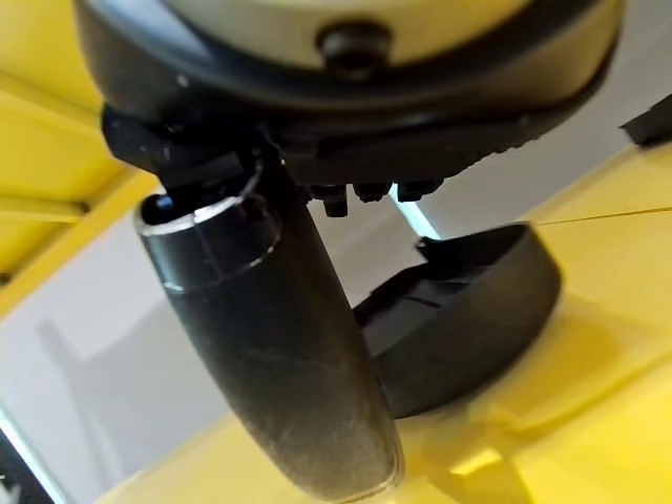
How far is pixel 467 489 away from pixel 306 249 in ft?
0.33

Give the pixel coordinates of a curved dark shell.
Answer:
(462, 316)

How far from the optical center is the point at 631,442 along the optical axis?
83 millimetres

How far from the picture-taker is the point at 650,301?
0.419 feet

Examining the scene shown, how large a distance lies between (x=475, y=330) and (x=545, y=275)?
0.162 feet

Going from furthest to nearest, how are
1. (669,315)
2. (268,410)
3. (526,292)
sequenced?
1. (526,292)
2. (669,315)
3. (268,410)

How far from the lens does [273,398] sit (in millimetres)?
68

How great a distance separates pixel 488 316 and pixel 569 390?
41mm

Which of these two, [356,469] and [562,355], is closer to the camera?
[356,469]

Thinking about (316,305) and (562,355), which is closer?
(316,305)

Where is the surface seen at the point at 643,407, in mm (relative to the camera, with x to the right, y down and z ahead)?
(89, 42, 90)

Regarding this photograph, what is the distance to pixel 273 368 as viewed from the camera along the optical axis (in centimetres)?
6.5

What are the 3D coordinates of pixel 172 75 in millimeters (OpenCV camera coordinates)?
(-24, -27, 46)

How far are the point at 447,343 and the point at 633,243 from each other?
130mm

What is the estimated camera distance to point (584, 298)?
0.16 metres

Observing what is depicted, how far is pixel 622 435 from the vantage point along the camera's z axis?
0.285 ft

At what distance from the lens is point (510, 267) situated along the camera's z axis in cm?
15.4

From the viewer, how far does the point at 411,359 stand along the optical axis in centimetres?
14.8
